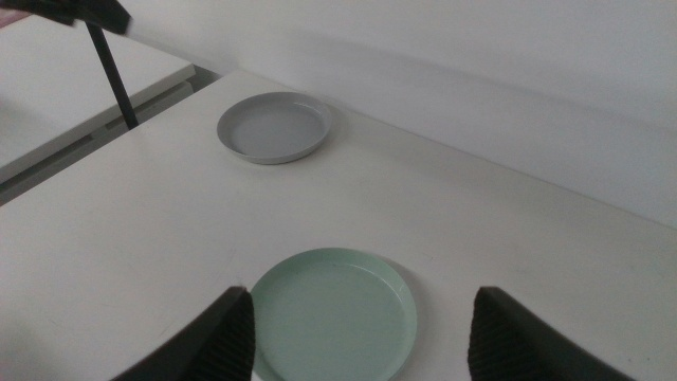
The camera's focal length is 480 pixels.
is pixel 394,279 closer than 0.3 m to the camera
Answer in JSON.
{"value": false}
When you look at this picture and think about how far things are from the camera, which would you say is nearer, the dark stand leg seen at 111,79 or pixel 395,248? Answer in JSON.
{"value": "pixel 395,248"}
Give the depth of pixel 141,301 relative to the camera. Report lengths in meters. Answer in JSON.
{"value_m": 0.556}
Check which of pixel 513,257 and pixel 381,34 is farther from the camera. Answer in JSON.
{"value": "pixel 381,34"}
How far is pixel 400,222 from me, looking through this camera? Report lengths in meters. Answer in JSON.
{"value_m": 0.618}
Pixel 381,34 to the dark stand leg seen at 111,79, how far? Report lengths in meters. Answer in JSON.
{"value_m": 0.429}
